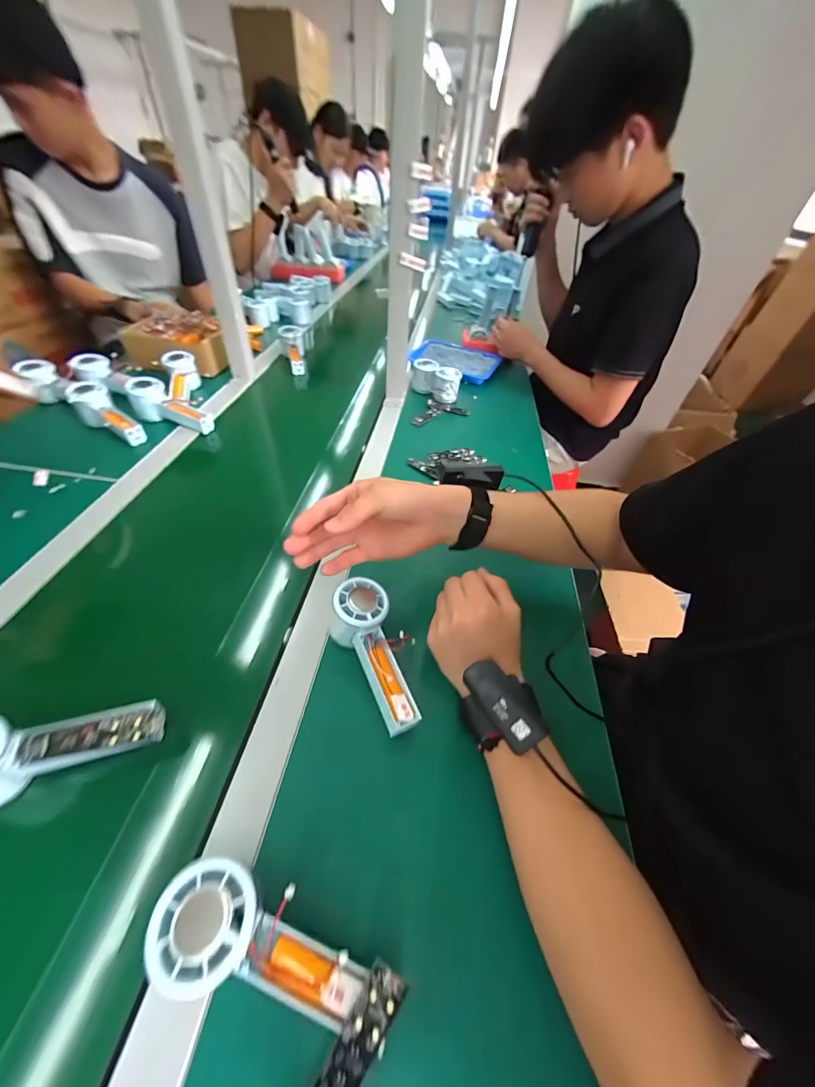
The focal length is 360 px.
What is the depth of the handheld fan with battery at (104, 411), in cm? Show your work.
Edge pixels: (72, 382), (135, 447)
True span: about 15.8 cm
Span in the image = sqrt((135 - 72)^2 + (447 - 382)^2) = 91 px
Depth = focal length * true span / span in the image = 360 * 15.8 / 91 = 62.5 cm
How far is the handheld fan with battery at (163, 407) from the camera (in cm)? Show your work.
Edge pixels: (124, 392), (211, 415)
True span: about 16.8 cm
Span in the image = sqrt((211 - 124)^2 + (415 - 392)^2) = 90 px
Depth = focal length * true span / span in the image = 360 * 16.8 / 90 = 67.2 cm
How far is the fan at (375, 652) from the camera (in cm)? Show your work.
Edge pixels: (348, 578), (392, 737)
True span: about 16.6 cm
Span in the image = sqrt((392 - 348)^2 + (737 - 578)^2) = 165 px
Depth = focal length * true span / span in the image = 360 * 16.6 / 165 = 36.2 cm
